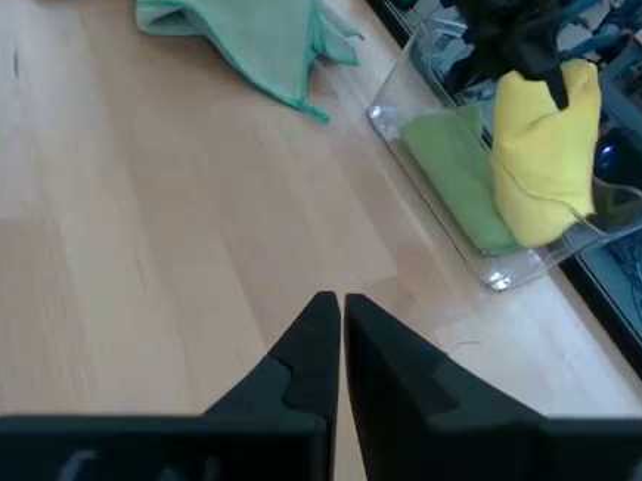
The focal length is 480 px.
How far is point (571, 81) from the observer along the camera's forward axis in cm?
41.5

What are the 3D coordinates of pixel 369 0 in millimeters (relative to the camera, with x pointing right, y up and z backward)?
(71, 353, -697)

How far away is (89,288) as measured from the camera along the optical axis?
249 mm

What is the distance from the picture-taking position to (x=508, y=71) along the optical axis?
0.423 metres

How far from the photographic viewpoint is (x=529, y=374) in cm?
39.9

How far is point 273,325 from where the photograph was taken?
29.7 cm

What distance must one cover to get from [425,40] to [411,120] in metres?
0.078

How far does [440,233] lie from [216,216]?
0.224 metres

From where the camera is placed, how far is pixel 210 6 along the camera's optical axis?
412 mm

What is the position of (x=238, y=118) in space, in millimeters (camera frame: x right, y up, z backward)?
(-69, 101, -392)

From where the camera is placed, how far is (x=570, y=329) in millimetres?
469

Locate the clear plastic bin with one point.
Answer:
(502,276)

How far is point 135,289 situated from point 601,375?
0.420 m

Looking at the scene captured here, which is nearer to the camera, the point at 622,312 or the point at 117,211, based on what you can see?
the point at 117,211

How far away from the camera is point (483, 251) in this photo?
0.459m

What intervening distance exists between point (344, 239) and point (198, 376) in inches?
6.50

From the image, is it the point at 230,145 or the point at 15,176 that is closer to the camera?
the point at 15,176

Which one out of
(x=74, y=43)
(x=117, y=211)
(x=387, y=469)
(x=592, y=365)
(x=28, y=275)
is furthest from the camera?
(x=592, y=365)
